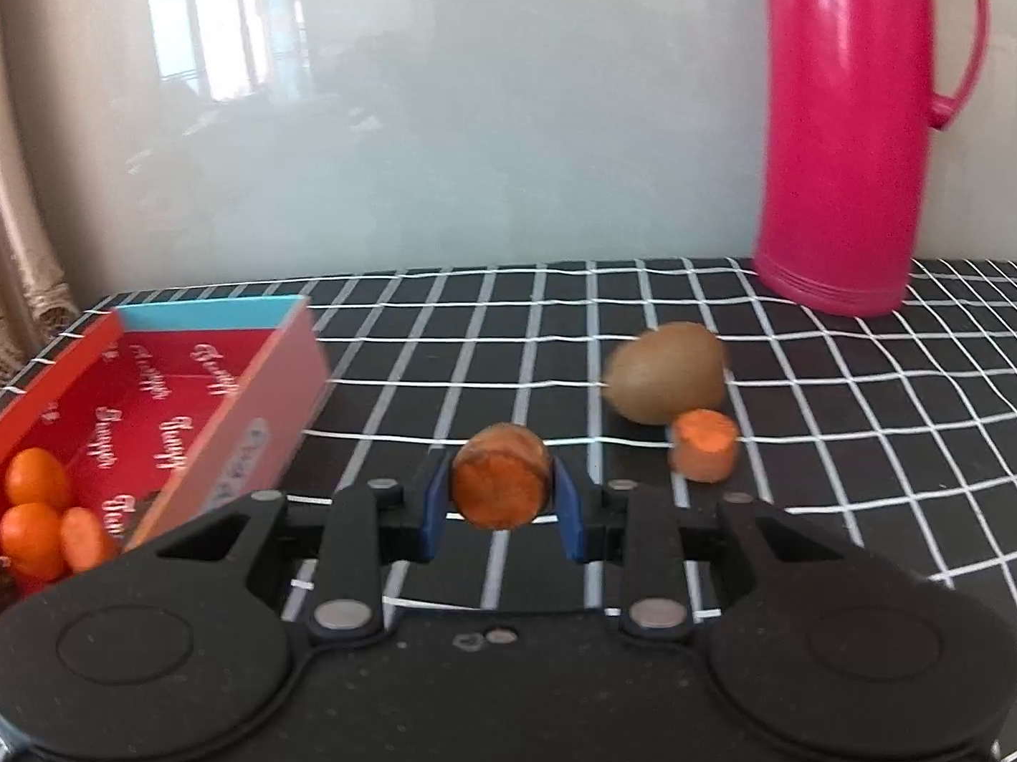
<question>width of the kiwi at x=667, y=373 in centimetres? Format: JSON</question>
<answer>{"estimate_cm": 4.2}</answer>
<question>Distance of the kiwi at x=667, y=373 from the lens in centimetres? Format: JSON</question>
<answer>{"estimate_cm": 23.4}</answer>
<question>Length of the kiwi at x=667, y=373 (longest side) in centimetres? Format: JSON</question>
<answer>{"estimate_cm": 6.2}</answer>
